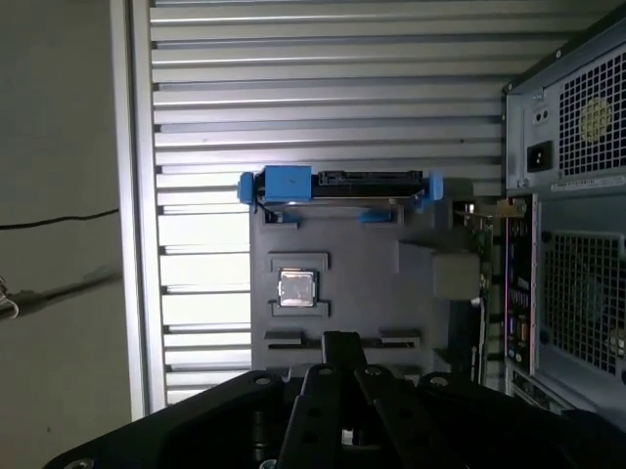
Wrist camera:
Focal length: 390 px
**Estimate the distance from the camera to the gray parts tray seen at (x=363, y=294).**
I'd say 37.4 centimeters.

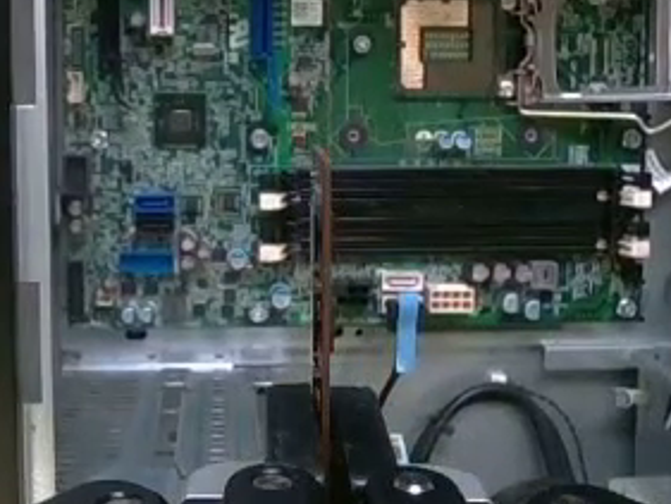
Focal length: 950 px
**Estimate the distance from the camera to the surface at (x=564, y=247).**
I'd say 40.6 centimeters.

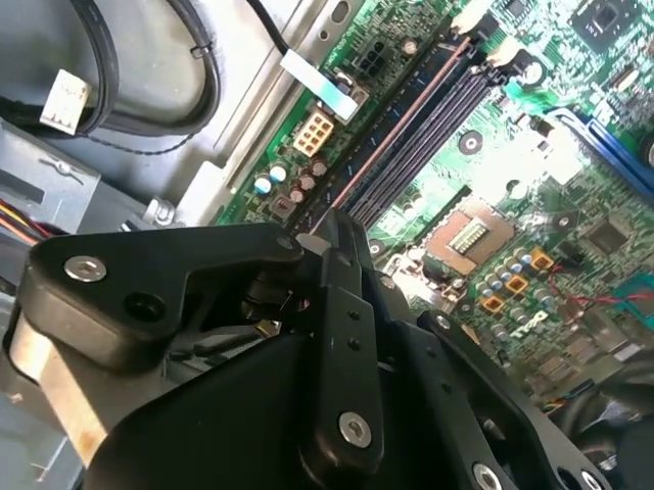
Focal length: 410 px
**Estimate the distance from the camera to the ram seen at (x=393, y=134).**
I'd say 16.1 centimeters.

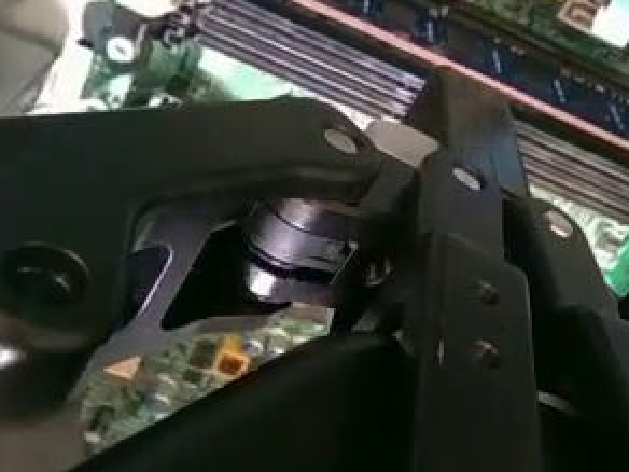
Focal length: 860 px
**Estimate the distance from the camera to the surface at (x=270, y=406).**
I'd say 7.8 centimeters.

